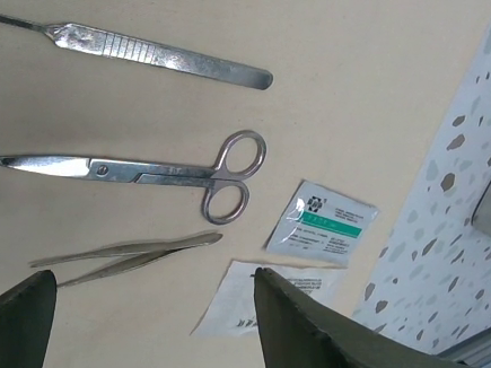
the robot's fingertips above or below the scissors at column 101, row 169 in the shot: Below.
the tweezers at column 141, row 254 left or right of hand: Left.
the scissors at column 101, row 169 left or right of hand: Left.
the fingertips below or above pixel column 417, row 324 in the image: Above.
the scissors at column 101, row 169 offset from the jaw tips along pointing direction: 55 mm.
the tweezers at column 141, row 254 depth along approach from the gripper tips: 49 mm.
